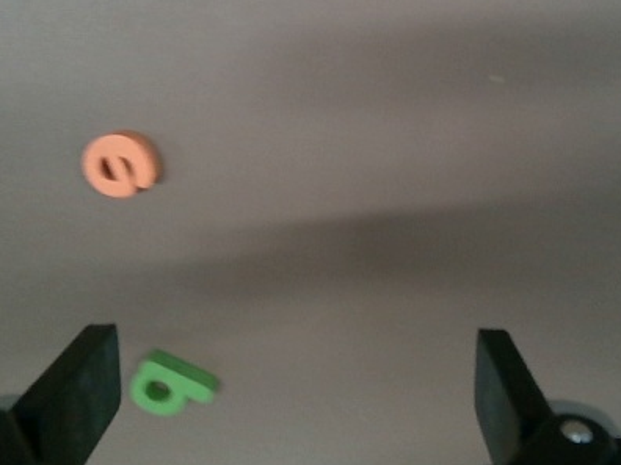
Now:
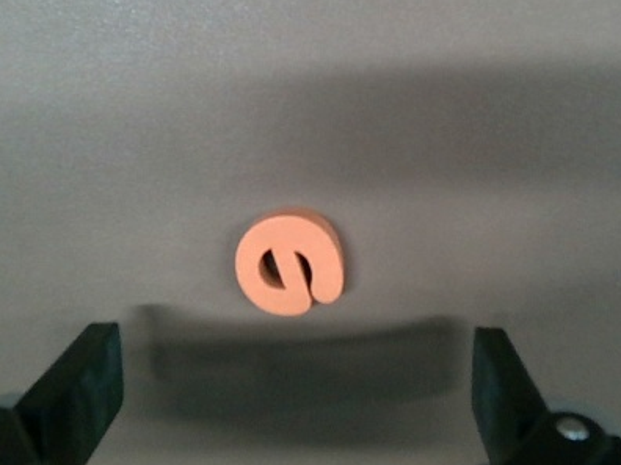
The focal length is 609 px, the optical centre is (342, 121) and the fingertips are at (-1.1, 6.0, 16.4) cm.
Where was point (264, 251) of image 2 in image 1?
[100, 159]
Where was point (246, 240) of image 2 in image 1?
[88, 152]
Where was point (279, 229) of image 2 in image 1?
[108, 143]
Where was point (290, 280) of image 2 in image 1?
[120, 175]
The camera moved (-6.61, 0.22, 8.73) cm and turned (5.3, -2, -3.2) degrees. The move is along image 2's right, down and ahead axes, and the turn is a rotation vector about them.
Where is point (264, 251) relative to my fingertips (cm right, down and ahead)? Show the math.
Same point in image 1: (100, 159)
Lens distortion: small
Without the rotation = (100, 159) rotated by (-5.3, 2, 3.2) degrees = (119, 202)
Disparity in x = 119 - 264 = -145 px
Pixels from centre = 119 - 342 = -223 px
Depth = (focal length * move right - pixels from centre * move ahead) / disparity = (609 * (-6.61) - (-223) * 8.73) / (-145) = (-4025.49 - (-1946.79)) / (-145) = -2078.7 / (-145) = 14.3 cm
Right of the camera = (x - centre x) * depth / focal length = (264 - 342) * 14.3 / 609 = -1.8 cm
Down from the camera = (y - centre y) * depth / focal length = (251 - 121) * 14.3 / 609 = 3.1 cm
Offset = (right, down, depth) - fingertips = (-1.8, 3.1, 14.3) - (-1.1, 6.0, 16.4) = (-0.7, -2.9, -2.1) cm
Would closing now pinch that exact spot? no
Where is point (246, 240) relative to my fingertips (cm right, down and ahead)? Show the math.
Same point in image 1: (88, 152)
Lens distortion: small
Without the rotation = (88, 152) rotated by (-5.3, 2, 3.2) degrees = (108, 194)
Disparity in x = 108 - 246 = -138 px
Pixels from centre = 108 - 342 = -234 px
Depth = (focal length * move right - pixels from centre * move ahead) / disparity = (609 * (-6.61) - (-234) * 8.73) / (-138) = (-4025.49 - (-2042.82)) / (-138) = -1982.67 / (-138) = 14.4 cm
Right of the camera = (x - centre x) * depth / focal length = (246 - 342) * 14.4 / 609 = -2.3 cm
Down from the camera = (y - centre y) * depth / focal length = (240 - 121) * 14.4 / 609 = 2.8 cm
Offset = (right, down, depth) - fingertips = (-2.3, 2.8, 14.4) - (-1.1, 6.0, 16.4) = (-1.2, -3.2, -2.0) cm
Would closing now pinch that exact spot? no
